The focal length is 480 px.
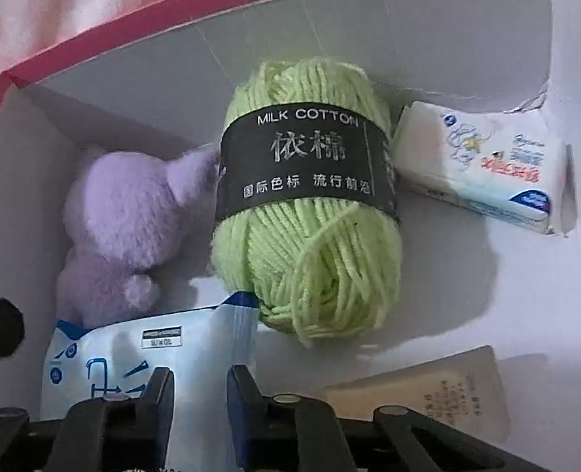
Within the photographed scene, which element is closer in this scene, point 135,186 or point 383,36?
point 383,36

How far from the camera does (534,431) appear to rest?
0.16m

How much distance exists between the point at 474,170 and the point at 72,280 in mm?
202

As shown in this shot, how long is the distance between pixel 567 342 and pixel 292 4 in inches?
6.99

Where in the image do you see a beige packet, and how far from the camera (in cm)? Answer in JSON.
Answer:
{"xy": [419, 391], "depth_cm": 15.2}

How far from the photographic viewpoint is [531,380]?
170 mm

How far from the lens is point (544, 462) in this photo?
0.499 ft

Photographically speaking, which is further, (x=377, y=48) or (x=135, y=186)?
(x=135, y=186)

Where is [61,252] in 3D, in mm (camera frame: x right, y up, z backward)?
(-130, -9, -257)

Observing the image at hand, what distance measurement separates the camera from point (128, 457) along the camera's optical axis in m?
0.08

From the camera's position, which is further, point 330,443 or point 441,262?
point 441,262

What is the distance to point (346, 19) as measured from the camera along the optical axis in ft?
0.64

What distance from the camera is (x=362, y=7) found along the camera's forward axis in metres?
0.19

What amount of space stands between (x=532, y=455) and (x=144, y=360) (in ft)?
0.51

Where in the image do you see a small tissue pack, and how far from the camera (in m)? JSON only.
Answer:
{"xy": [485, 170], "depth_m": 0.198}

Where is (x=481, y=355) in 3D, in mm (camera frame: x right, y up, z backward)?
(66, -39, -153)

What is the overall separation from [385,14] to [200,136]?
127mm

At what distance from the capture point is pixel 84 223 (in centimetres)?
23.7

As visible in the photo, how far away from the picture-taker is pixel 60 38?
0.828ft
